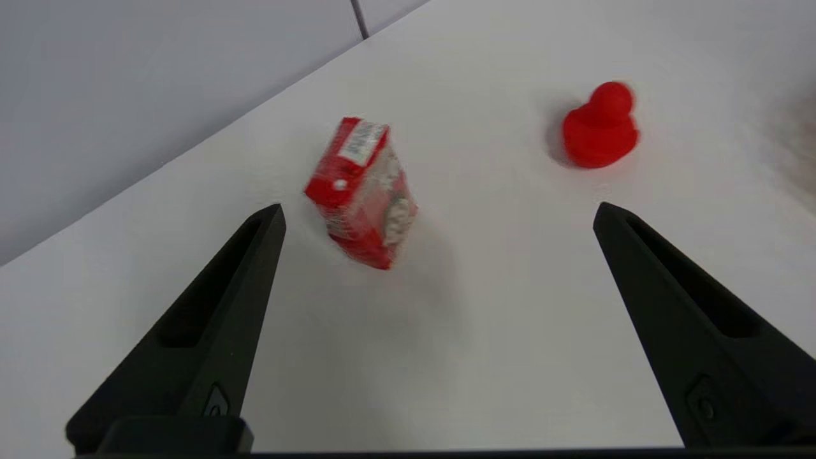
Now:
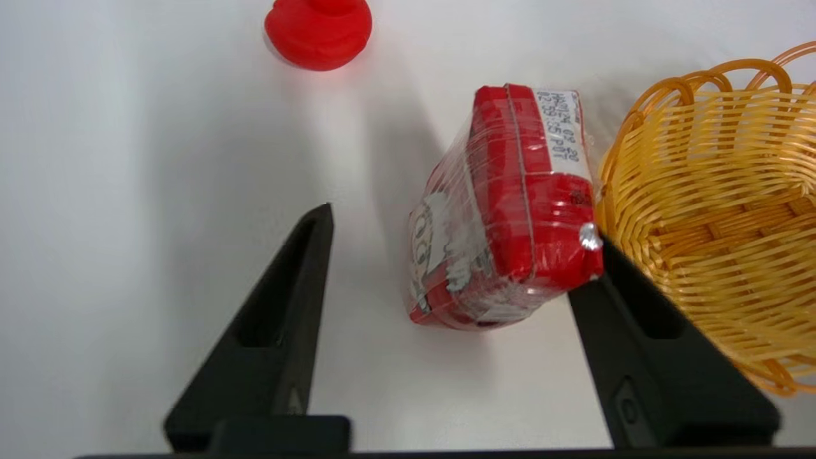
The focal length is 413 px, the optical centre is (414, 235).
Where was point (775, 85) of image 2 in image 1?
out of view
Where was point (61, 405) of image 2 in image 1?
[614, 443]
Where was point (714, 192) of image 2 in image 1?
out of view
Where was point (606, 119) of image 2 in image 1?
out of view
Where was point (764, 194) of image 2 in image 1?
out of view
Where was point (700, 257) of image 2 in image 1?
out of view
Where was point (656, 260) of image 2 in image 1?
out of view
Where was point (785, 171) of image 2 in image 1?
out of view
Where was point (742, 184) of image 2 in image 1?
out of view
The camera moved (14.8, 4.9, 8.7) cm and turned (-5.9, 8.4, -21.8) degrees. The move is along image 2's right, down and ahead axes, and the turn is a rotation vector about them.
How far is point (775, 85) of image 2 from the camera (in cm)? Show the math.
Same point in image 1: out of view, so can't triangulate
Estimated depth ≈ 18.0 cm
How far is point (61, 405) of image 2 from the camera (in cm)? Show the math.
Same point in image 1: (614, 443)
Lens distortion: small
With the camera's turn undone = (614, 443) rotated by (5.9, -8.4, 21.8) degrees = (464, 428)
Parallax in x = 464 - 61 = 403 px
Pixels from centre = 464 - 414 = 50 px
Depth = (focal length * move right - pixels from centre * move ahead) / parallax = (413 * 14.8 - 50 * 8.7) / 403 = (6112.4 - 435) / 403 = 5677.4 / 403 = 14.1 cm
